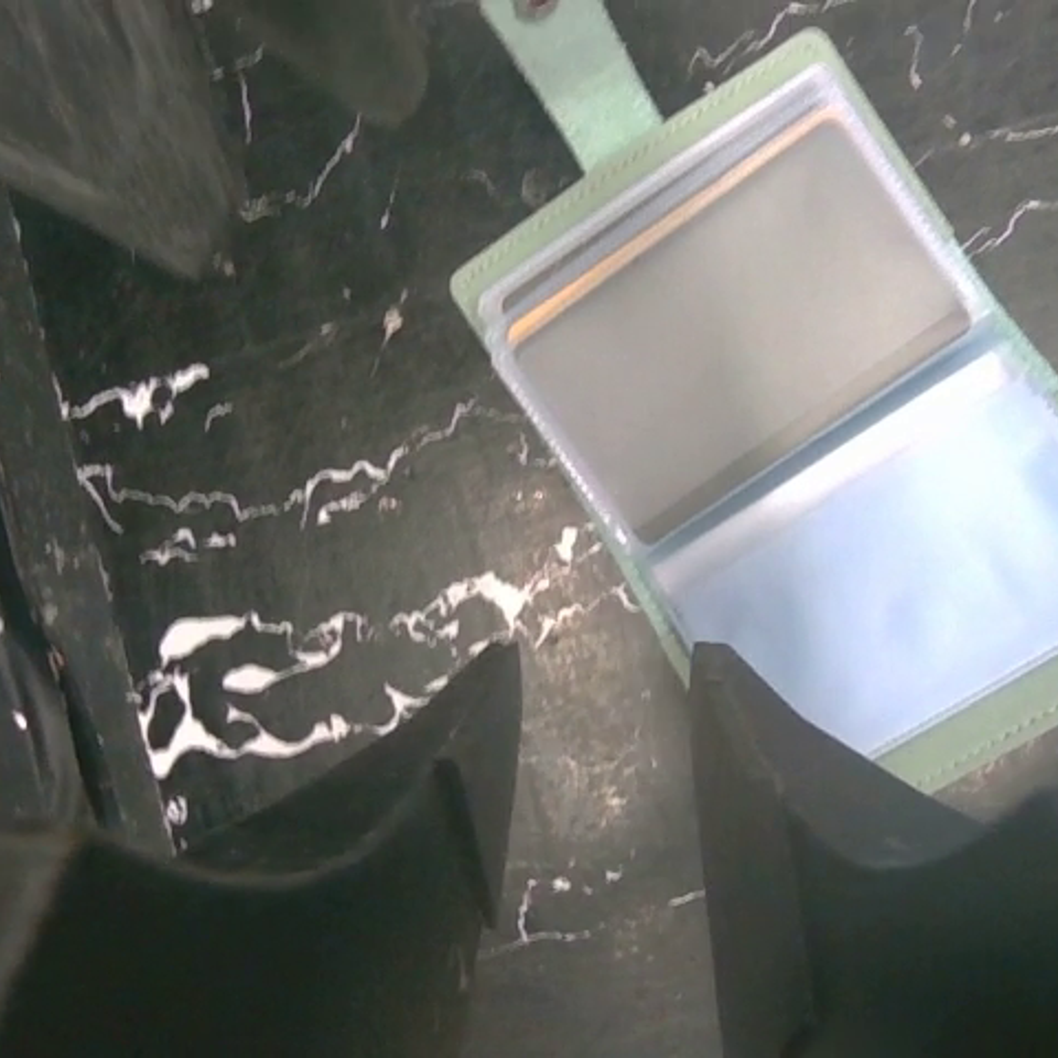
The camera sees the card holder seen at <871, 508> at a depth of 20.7cm.
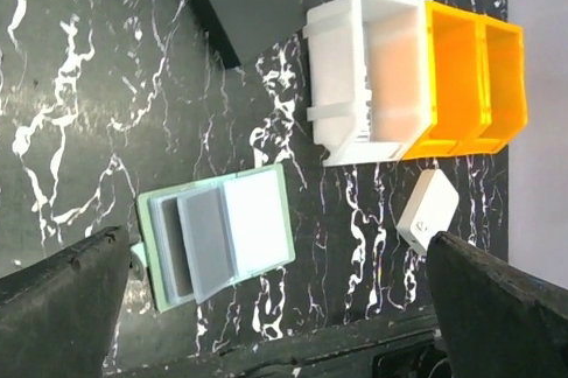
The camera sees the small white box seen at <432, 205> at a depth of 66.4cm.
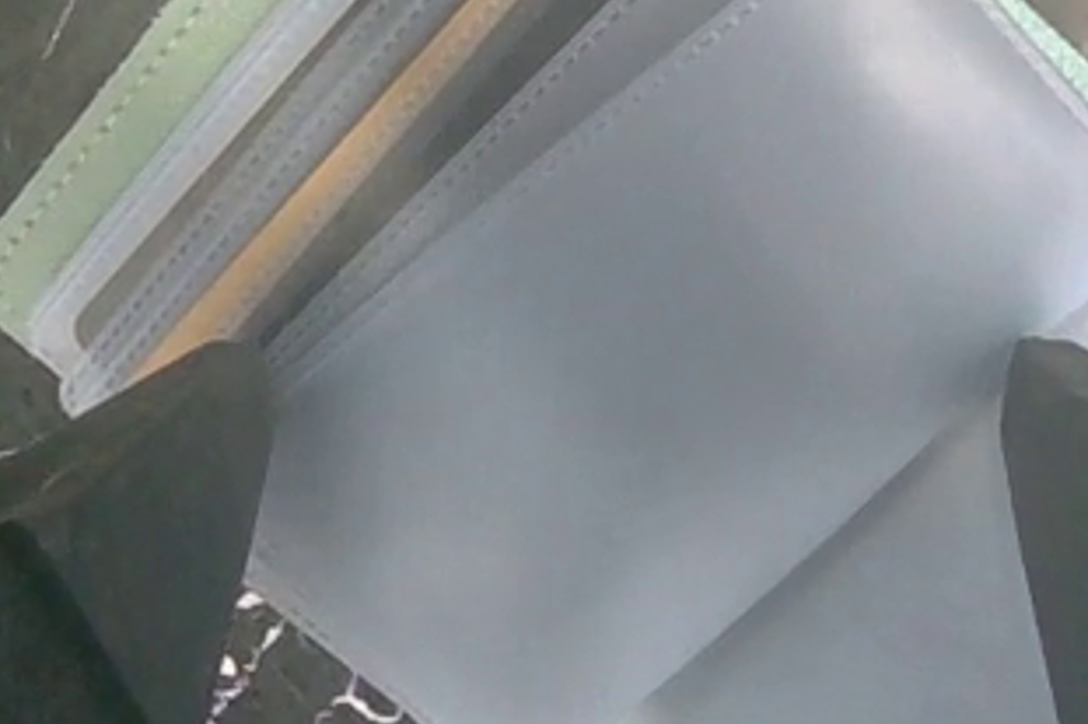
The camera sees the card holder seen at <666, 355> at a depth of 14.4cm.
